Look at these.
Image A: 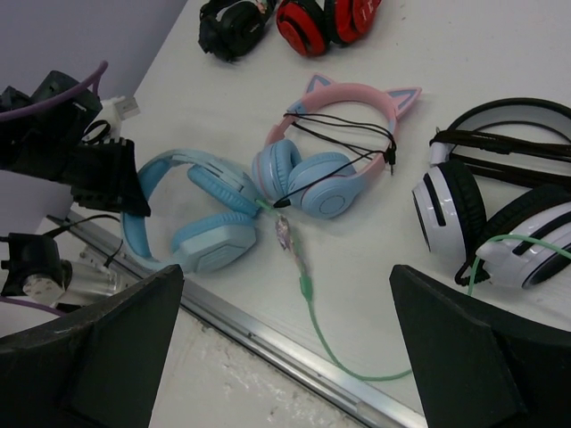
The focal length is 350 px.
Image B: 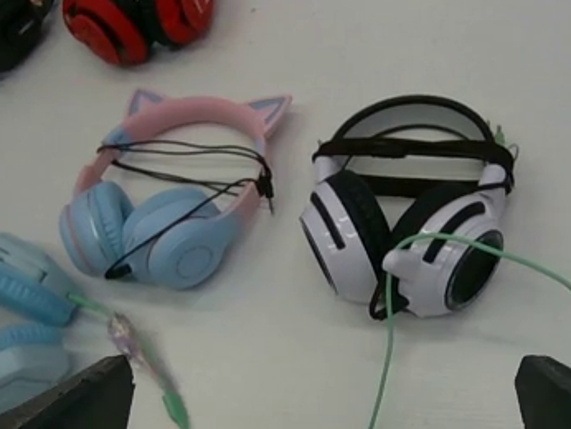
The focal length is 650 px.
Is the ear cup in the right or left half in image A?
Right
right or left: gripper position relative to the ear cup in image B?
Right
